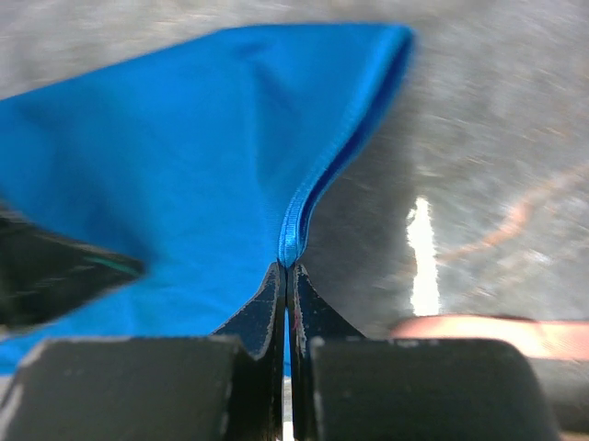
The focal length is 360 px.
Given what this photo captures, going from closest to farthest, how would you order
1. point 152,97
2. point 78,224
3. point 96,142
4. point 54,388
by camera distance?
1. point 54,388
2. point 152,97
3. point 96,142
4. point 78,224

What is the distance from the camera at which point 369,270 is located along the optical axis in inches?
9.46

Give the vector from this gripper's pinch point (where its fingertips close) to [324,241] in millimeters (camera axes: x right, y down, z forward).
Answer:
(23, -7, 95)

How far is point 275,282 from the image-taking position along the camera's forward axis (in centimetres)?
11.7

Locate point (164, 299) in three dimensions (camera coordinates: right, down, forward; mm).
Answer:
(-102, 62, 284)

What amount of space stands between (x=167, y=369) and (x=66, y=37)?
0.322 metres

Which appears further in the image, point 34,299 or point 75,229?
point 75,229

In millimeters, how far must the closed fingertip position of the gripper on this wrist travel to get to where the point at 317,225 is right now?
98

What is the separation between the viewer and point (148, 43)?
9.91 inches

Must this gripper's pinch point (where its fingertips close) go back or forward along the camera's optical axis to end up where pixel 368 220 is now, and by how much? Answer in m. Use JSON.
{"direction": "forward", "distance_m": 0.086}

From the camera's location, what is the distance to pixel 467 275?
22.5 cm

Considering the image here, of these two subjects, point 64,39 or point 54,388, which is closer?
point 54,388

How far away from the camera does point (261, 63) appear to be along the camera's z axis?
0.747 ft

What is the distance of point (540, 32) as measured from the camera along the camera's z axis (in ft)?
0.633

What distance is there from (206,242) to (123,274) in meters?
0.062

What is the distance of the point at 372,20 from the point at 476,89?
0.073 meters

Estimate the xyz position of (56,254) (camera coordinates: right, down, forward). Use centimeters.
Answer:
(-15.2, 2.2, 23.0)

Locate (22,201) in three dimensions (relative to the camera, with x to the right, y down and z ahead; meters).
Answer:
(-0.231, -0.017, 0.304)

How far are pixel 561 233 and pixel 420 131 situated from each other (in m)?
0.101

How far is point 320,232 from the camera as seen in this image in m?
0.244

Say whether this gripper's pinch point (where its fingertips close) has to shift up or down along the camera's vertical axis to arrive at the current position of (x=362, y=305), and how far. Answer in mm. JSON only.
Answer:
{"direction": "down", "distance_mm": 37}

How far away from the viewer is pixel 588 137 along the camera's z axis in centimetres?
19.6

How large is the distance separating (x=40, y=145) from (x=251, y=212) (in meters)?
0.187

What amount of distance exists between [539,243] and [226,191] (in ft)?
0.658

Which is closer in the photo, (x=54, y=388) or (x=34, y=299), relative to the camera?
(x=54, y=388)

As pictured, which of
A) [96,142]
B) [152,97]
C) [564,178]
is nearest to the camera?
[564,178]

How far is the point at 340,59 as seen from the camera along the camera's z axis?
8.39 inches
